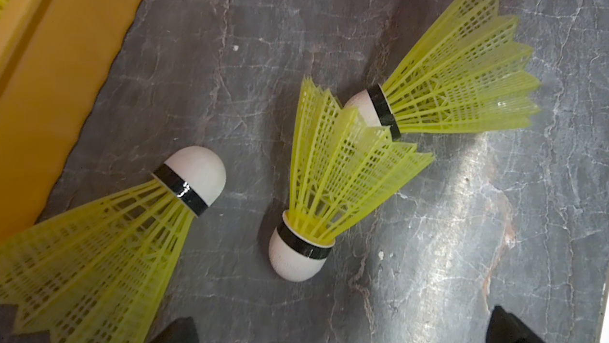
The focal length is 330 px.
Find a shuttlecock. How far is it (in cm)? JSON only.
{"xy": [83, 271], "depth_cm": 10.6}
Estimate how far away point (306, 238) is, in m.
0.13
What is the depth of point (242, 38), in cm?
17.4
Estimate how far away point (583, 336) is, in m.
0.17
